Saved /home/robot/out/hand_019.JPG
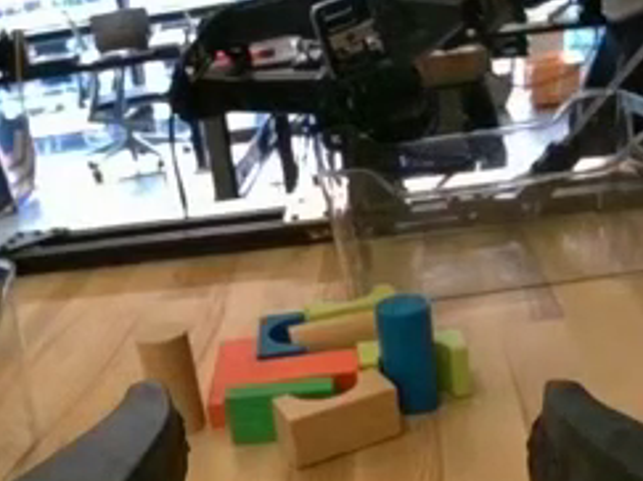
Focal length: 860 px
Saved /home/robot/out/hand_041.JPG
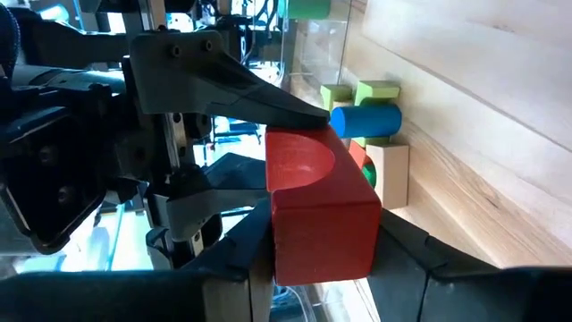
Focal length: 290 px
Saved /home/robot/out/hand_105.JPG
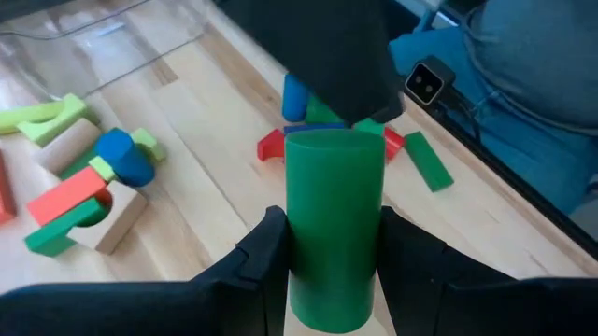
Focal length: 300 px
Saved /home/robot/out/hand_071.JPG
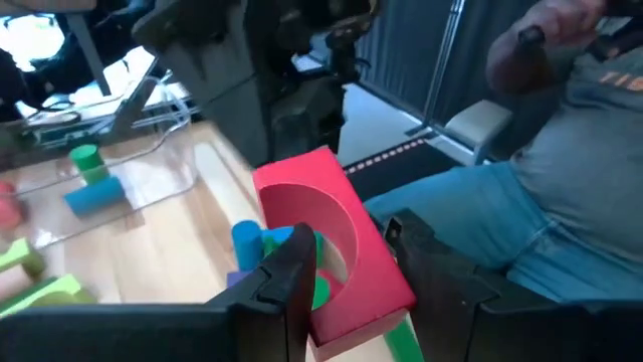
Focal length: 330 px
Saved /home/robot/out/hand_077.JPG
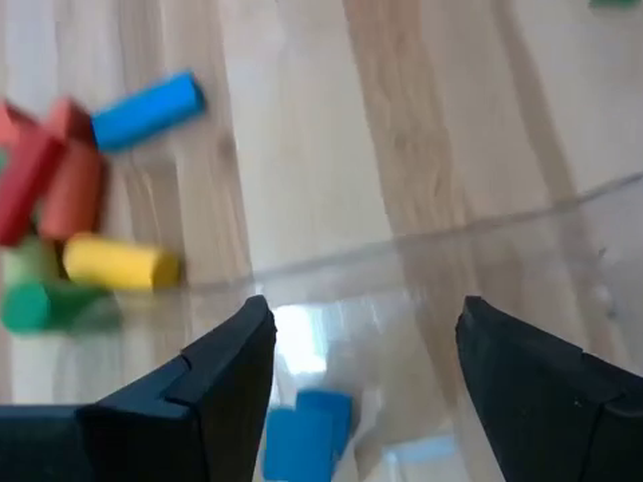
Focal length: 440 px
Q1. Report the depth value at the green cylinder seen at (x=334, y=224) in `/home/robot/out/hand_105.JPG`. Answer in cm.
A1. 8.1 cm

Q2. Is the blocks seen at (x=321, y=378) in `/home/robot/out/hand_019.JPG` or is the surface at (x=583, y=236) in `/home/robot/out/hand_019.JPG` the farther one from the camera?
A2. The surface at (x=583, y=236) in `/home/robot/out/hand_019.JPG`

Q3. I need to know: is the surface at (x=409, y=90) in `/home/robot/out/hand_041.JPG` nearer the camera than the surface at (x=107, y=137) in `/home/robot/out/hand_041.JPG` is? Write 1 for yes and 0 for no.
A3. 0

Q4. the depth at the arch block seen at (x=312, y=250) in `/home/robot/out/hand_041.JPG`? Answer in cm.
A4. 8.1 cm

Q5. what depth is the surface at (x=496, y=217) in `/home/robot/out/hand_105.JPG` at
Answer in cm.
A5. 33.9 cm

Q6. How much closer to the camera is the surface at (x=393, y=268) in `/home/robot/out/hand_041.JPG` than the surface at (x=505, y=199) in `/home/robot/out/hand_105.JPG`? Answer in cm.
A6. 27.6 cm

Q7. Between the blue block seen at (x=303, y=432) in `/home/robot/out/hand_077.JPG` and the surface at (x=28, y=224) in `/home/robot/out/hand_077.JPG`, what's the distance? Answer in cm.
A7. 20.9 cm

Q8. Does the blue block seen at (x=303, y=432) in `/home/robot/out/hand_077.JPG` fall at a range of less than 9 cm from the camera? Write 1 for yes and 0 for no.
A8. 0

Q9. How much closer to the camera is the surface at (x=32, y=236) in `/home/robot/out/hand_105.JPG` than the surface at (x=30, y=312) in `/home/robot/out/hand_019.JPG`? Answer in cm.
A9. 40.8 cm

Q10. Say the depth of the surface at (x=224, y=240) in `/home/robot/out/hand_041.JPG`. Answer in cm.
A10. 7.2 cm

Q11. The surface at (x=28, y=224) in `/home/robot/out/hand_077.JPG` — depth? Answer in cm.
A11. 26.5 cm

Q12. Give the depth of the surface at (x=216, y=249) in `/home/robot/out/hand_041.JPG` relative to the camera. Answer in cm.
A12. 6.6 cm

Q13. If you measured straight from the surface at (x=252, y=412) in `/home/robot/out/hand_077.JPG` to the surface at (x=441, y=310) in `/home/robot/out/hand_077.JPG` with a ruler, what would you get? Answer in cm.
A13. 18.0 cm

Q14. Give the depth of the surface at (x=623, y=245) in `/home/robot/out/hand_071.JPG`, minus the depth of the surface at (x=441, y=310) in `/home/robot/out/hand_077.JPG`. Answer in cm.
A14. 25.8 cm

